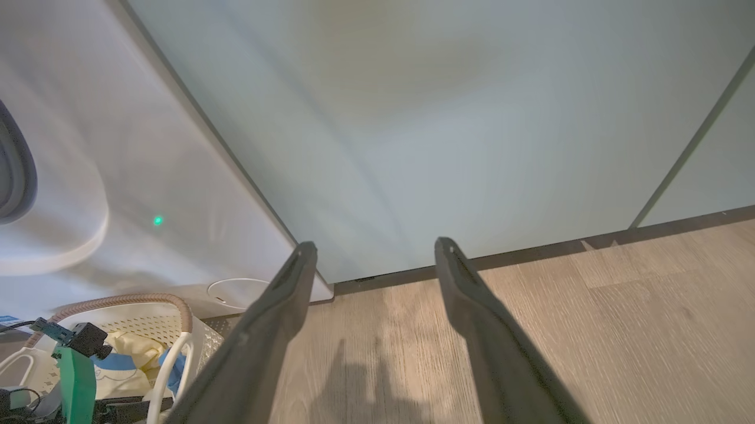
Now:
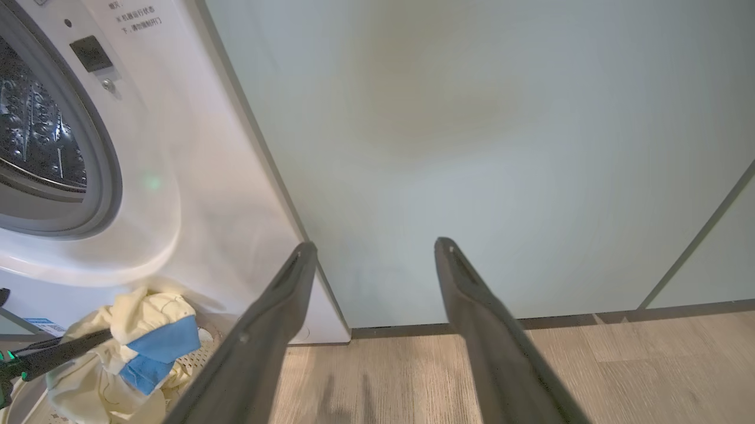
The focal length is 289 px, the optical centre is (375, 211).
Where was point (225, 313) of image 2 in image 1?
[191, 286]
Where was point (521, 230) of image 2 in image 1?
[498, 150]
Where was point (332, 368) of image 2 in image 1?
[317, 327]
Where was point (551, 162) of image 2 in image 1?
[525, 54]
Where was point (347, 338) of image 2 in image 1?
[329, 295]
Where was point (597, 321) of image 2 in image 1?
[586, 248]
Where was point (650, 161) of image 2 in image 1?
[644, 43]
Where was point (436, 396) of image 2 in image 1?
[425, 341]
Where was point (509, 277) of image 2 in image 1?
[489, 209]
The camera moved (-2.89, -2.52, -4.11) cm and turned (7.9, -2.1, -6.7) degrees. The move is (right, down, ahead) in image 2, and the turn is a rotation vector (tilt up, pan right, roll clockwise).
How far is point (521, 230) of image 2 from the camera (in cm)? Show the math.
Same point in image 1: (498, 150)
Lens distortion: small
With the camera's turn undone = (498, 150) rotated by (-7.9, 2.1, 6.7) degrees = (513, 205)
Shift in y = 205 - 230 = -25 px
Pixels from centre = 205 - 211 = -6 px
Depth = (focal length * move down - pixels from centre * move ahead) / shift = (289 * (-2.52) - (-6) * (-4.11)) / (-25) = (-728.28 - 24.66) / (-25) = -752.94 / (-25) = 30.1 cm
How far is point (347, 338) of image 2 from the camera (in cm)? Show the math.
Same point in image 1: (329, 295)
Lens distortion: small
With the camera's turn undone = (329, 295) rotated by (-7.9, 2.1, 6.7) degrees = (325, 334)
Shift in x = 325 - 347 = -22 px
Pixels from centre = 325 - 375 = -50 px
Depth = (focal length * move right - pixels from centre * move ahead) / shift = (289 * (-2.89) - (-50) * (-4.11)) / (-22) = (-835.21 - 205.5) / (-22) = -1040.71 / (-22) = 47.3 cm
